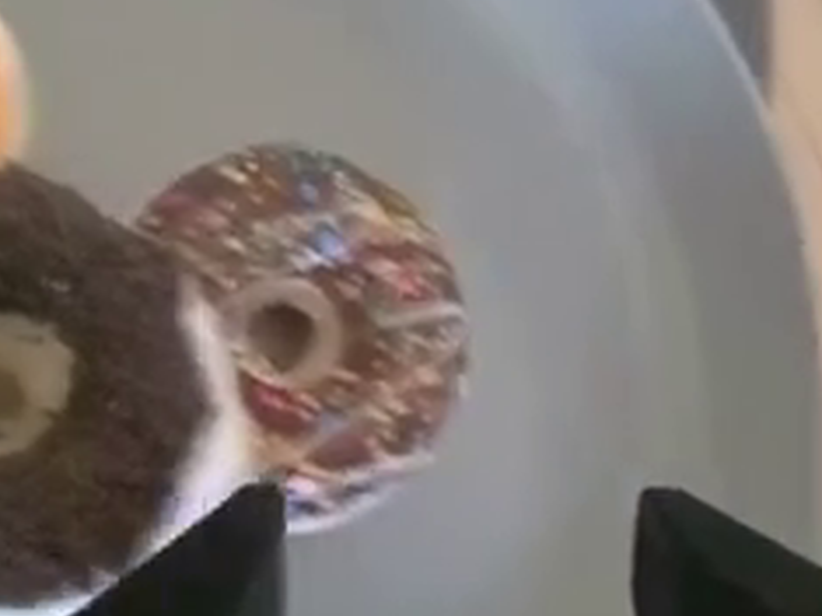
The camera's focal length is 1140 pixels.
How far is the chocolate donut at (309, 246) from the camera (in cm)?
14.1
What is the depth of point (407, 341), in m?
0.140
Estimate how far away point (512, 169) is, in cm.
16.5
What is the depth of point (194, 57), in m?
0.159
